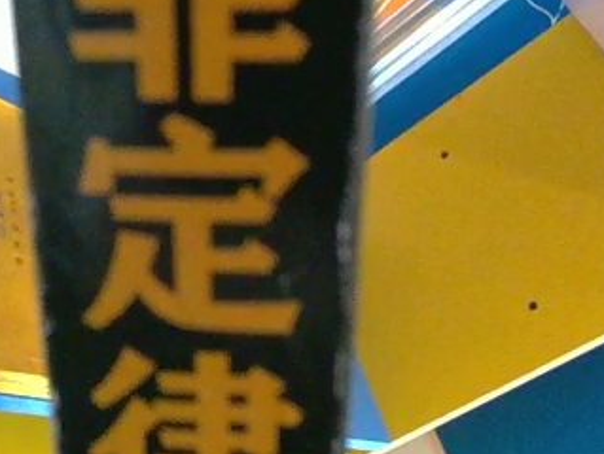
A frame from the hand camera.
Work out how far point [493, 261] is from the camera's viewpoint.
51.8 cm.
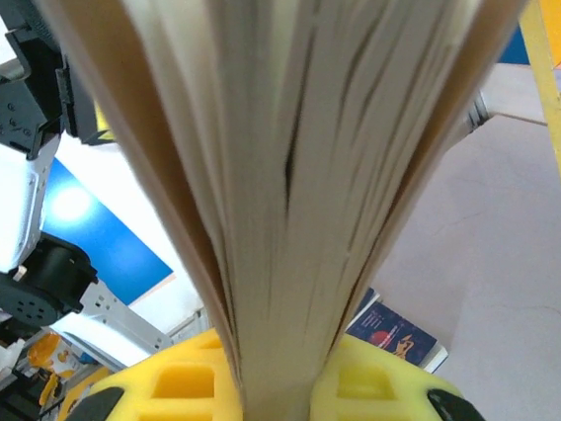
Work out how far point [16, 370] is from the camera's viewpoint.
117.4 cm.
